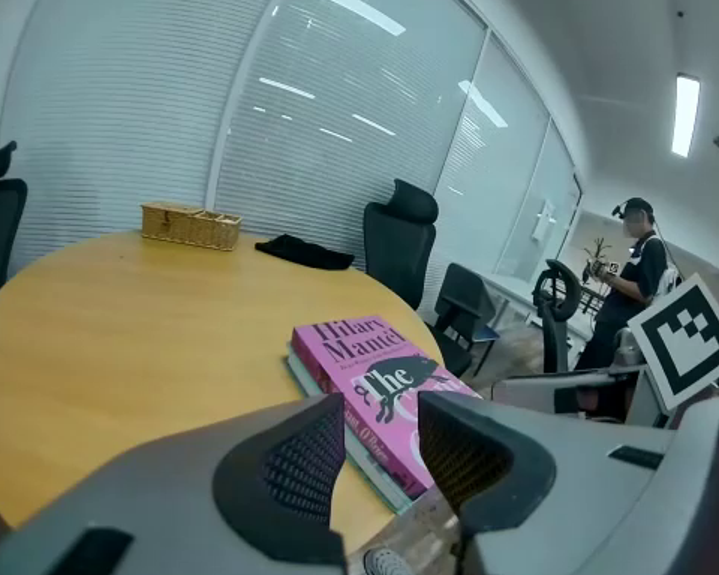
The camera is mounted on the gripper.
Prompt: Camera-to-pink book located at (373, 379) range?
Response: 24.4 cm

Prompt: Of the two, pixel (315, 460) and pixel (289, 243), which is closest to the camera?
Response: Pixel (315, 460)

Prompt: Depth reading at pixel (450, 184)?
Response: 121.6 cm

